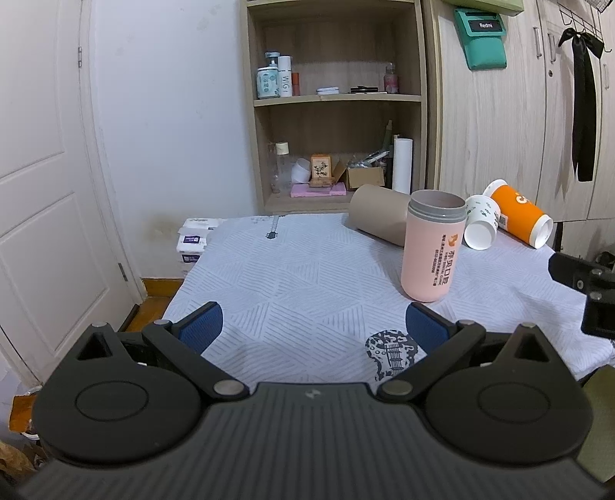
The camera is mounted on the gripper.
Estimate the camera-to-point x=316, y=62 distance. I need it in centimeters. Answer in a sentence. Relative to the camera, point x=316, y=62 sits at a depth of 87.7 cm.
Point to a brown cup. x=379, y=219
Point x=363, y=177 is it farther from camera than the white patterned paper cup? Yes.
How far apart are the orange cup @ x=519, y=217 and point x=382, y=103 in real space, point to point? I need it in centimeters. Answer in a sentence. Point x=382, y=103 lies at a distance from the orange cup @ x=519, y=217 of about 70.7 cm.
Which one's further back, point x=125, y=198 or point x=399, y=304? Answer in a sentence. Between point x=125, y=198 and point x=399, y=304, the more distant from the lens is point x=125, y=198.
